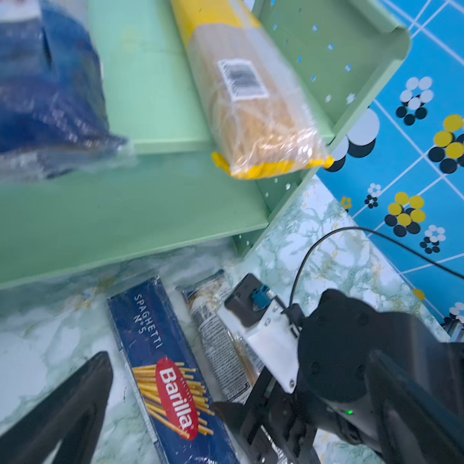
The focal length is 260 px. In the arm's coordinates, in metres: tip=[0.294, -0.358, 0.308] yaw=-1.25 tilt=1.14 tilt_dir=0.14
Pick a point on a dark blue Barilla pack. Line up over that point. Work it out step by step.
Dark blue Barilla pack: at (186, 427)
Going straight down, the gripper lands at: (152, 405)
Gap right in the picture ≈ 0.039 m
Gap up in the picture ≈ -0.018 m
Picture right, in the arm's axes = (cos(yaw), sin(yaw)) = (cos(-1.25), sin(-1.25)) = (0.315, -0.949)
Picture up, in the arm's axes = (-sin(yaw), cos(yaw)) = (0.949, 0.315)
Move = gap right × picture right + gap up × picture up = 0.039 × (0.315, -0.949) + (-0.018) × (0.949, 0.315) = (-0.005, -0.043) m
New position = tip + move = (0.294, -0.358) + (-0.005, -0.043) = (0.289, -0.401) m
Distance to move = √((-0.005)² + (-0.043)²) = 0.043 m
Lined up before moving (within 0.02 m)? 0.043 ≥ 0.02, so no
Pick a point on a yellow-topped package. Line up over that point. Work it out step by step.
Yellow-topped package: at (258, 113)
Going straight down, the gripper lands at: (152, 405)
Gap right in the picture ≈ 0.009 m
Gap up in the picture ≈ 0.126 m
Picture right, in the arm's axes = (cos(yaw), sin(yaw)) = (cos(-1.25), sin(-1.25)) = (0.315, -0.949)
Picture up, in the arm's axes = (-sin(yaw), cos(yaw)) = (0.949, 0.315)
Move = gap right × picture right + gap up × picture up = 0.009 × (0.315, -0.949) + 0.126 × (0.949, 0.315) = (0.122, 0.031) m
New position = tip + move = (0.294, -0.358) + (0.122, 0.031) = (0.416, -0.327) m
Distance to move = √(0.122² + 0.031²) = 0.126 m
Lined up before moving (within 0.02 m)? 0.126 ≥ 0.02, so no
